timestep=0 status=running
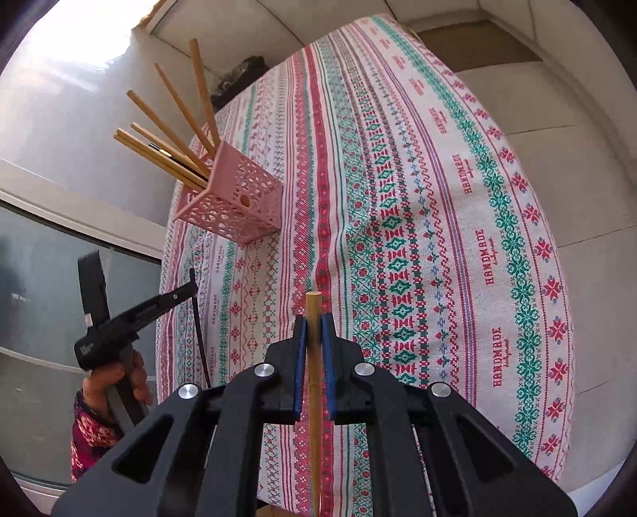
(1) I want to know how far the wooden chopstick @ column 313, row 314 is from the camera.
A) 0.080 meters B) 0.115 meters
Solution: B
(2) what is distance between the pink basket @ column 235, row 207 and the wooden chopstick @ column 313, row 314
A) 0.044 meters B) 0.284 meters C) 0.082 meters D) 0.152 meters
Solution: D
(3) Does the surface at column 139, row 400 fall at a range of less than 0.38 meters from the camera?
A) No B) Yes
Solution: B
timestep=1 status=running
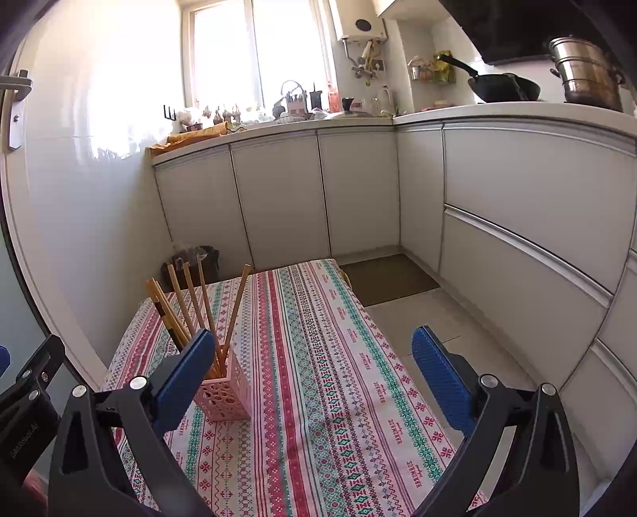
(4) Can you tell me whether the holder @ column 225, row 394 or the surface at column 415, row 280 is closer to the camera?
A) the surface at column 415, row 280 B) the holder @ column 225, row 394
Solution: B
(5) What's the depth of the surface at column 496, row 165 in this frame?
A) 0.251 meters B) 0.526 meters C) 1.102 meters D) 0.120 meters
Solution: B
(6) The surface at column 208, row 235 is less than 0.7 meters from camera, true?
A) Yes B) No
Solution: B
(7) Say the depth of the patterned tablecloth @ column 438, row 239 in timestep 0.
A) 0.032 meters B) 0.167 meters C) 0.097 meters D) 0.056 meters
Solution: B
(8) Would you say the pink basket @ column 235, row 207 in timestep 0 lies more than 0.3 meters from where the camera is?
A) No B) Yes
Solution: A
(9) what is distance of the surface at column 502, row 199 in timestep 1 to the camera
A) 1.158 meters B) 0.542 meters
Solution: B
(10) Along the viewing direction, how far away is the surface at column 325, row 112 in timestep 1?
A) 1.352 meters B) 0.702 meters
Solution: A
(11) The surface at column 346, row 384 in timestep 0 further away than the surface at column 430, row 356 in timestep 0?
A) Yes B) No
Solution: B
